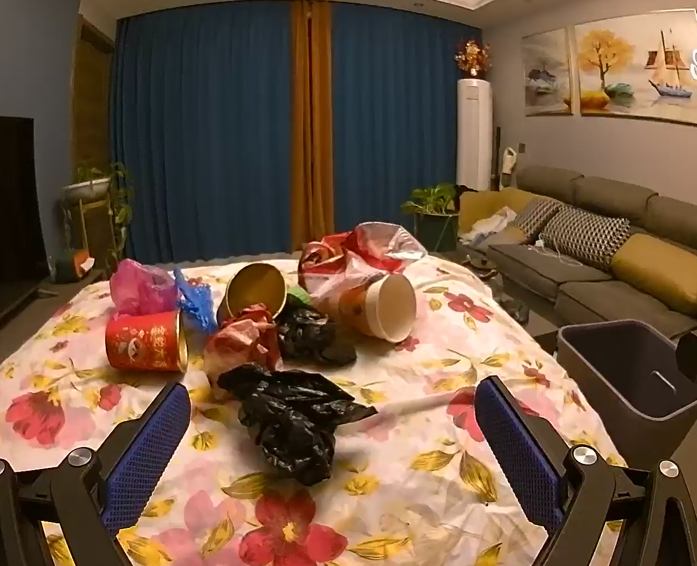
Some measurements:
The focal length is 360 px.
lens-to-floral tabletop at (395, 525) distance - 0.19 m
the bag at (294, 421) depth value - 0.22 m
foreground pick, point (295, 425) vs point (483, 112) - point (295, 425)
camera-to-point (275, 23) distance - 2.54 m
camera range to point (480, 554) - 0.16 m
point (182, 144) depth value - 2.71 m
depth at point (271, 119) - 2.85 m
measured distance the floral tabletop at (395, 525) to the bag at (294, 421) - 0.10 m
